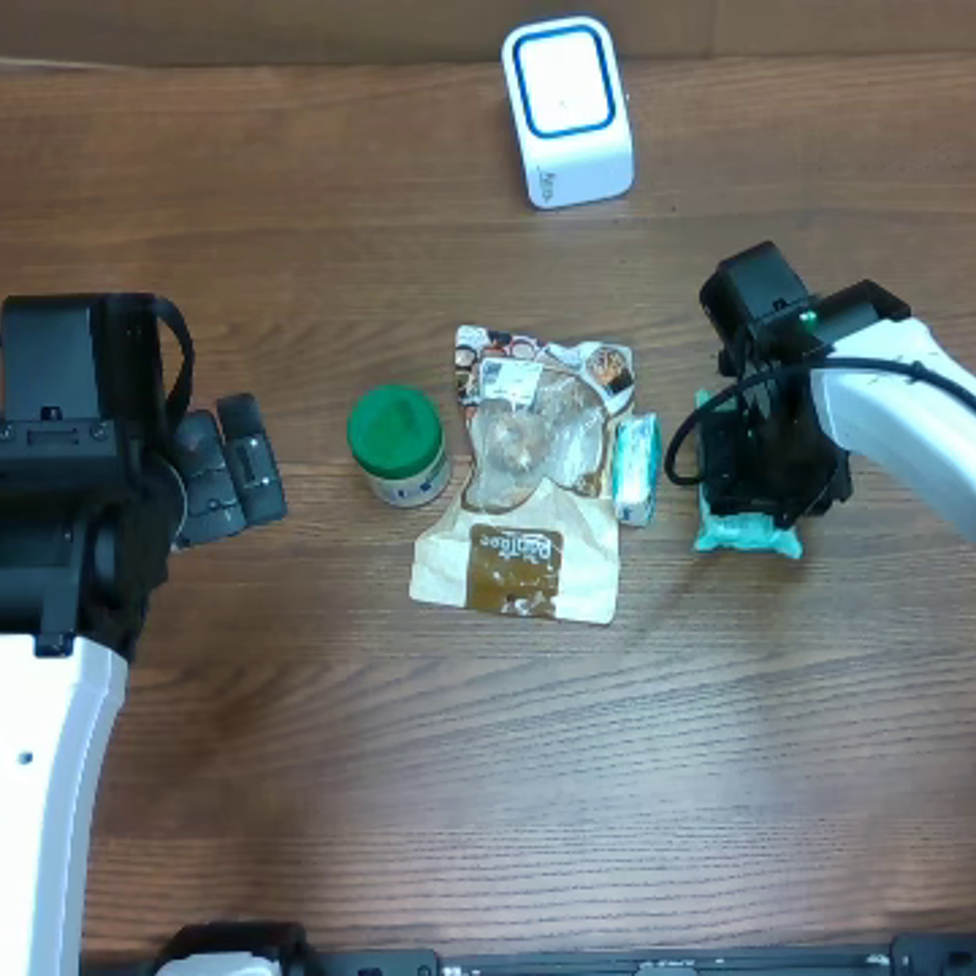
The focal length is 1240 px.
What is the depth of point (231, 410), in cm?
64.9
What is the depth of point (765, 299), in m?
0.74
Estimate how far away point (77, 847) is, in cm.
43.7
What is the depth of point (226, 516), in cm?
62.9
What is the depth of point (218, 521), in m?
0.63
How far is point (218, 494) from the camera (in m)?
0.63
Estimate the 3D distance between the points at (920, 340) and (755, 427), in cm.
17.3
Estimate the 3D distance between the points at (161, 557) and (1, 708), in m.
0.09
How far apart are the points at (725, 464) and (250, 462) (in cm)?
32.4
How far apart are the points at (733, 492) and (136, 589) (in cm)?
44.6
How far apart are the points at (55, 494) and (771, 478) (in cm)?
47.3
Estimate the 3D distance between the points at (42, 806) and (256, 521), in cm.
25.5
